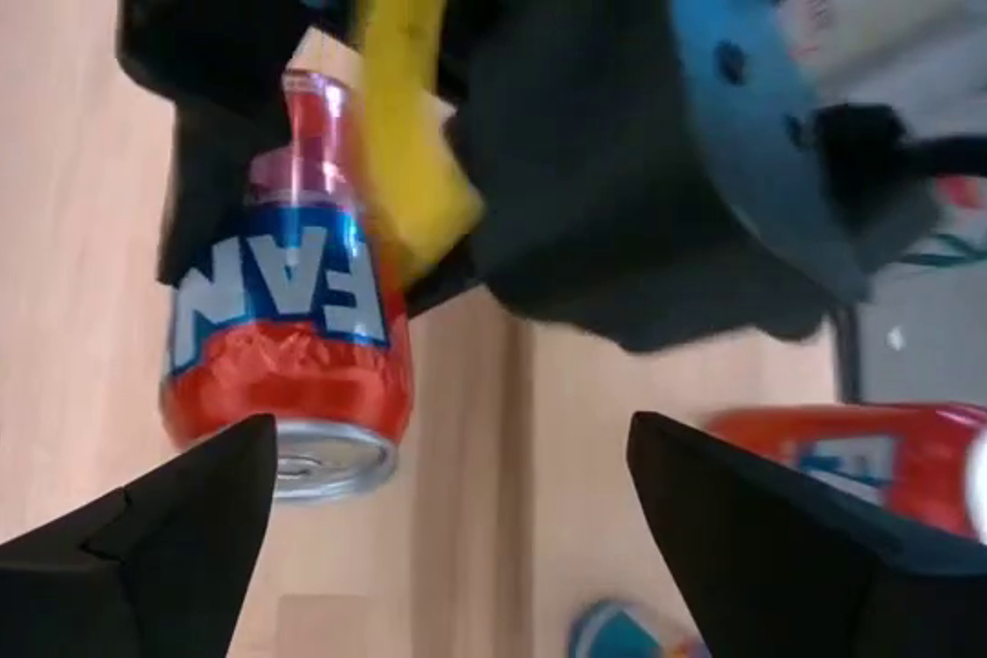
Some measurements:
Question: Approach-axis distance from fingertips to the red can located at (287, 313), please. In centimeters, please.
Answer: 3

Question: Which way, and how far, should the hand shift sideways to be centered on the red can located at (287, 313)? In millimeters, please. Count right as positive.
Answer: -38

